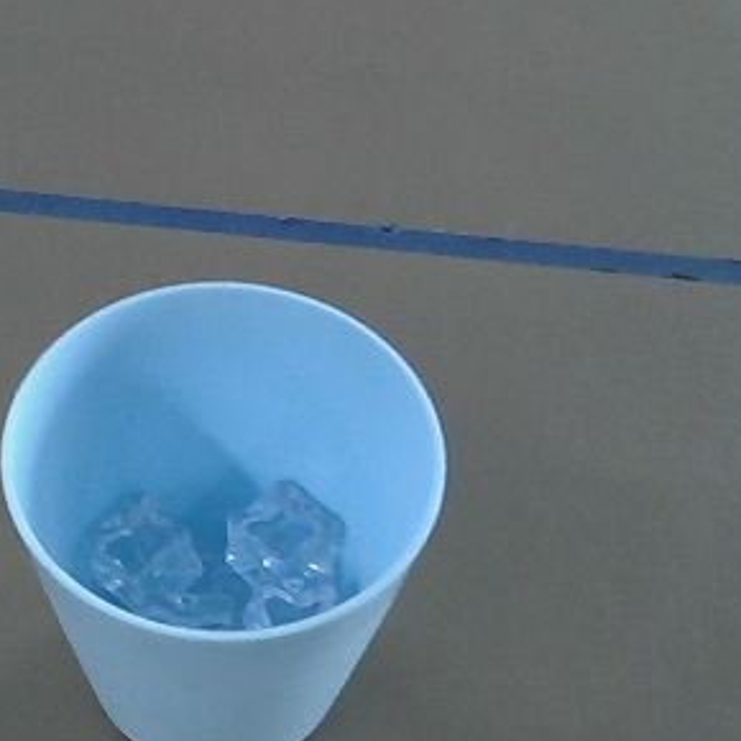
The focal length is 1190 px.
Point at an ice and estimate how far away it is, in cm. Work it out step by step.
Pixel: (284, 542)
Endpoints: (230, 566), (343, 535)
Span in the image = √((343 - 230)² + (566 - 535)²) = 117 px
True span ≈ 2.5 cm
Depth = focal length × true span / span in the image = 1190 × 2.5 / 117 = 25.4 cm
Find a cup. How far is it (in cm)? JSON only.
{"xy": [187, 397], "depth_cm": 24.5}
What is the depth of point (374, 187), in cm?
37.2
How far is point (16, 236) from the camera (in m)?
0.352
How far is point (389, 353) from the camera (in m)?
0.218
